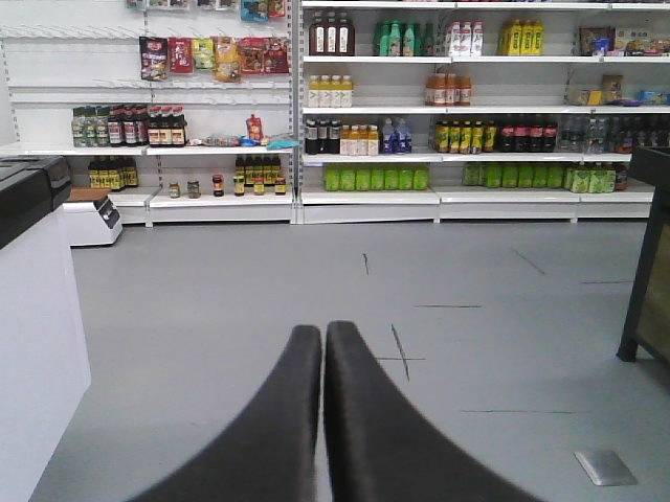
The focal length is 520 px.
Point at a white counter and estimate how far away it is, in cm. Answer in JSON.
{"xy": [37, 345], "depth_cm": 87.7}
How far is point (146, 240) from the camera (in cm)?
293.8
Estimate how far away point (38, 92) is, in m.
3.289
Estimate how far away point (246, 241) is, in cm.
293.2
